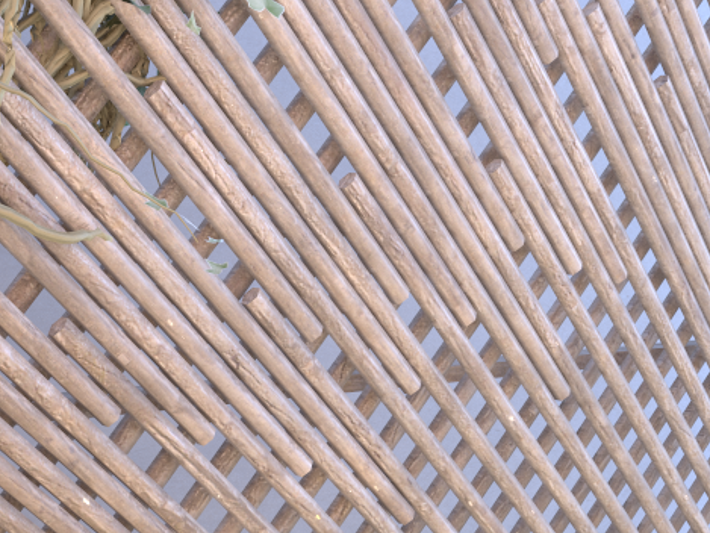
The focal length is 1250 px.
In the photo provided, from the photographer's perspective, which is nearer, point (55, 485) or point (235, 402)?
point (55, 485)

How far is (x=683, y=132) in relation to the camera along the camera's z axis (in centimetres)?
252

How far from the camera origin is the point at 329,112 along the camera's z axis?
2.00 meters

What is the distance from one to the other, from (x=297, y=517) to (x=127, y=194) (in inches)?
22.5

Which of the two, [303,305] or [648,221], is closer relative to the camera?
[303,305]

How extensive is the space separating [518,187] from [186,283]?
674 mm

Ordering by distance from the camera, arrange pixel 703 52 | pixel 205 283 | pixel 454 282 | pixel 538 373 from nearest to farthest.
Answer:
1. pixel 205 283
2. pixel 454 282
3. pixel 538 373
4. pixel 703 52

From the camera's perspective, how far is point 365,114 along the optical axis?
6.69ft

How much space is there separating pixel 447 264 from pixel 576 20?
1.48 ft

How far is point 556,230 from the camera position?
232 cm

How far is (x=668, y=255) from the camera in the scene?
2.52 meters

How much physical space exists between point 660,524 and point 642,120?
77 centimetres

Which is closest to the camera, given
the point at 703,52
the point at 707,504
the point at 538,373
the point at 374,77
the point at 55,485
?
the point at 55,485

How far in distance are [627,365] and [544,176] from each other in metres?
0.48

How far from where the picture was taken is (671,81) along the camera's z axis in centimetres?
250

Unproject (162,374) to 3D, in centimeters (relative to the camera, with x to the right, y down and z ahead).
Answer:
(-27, 15, 184)

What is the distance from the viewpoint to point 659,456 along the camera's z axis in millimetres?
2564

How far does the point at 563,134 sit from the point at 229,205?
26.6 inches

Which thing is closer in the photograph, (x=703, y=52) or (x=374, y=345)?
(x=374, y=345)

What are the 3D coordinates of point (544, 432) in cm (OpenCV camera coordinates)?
(36, 30, 245)

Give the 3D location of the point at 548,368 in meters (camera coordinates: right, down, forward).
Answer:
(0.35, 0.17, 2.33)

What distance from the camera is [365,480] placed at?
2084 mm

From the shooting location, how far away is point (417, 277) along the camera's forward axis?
6.95 ft
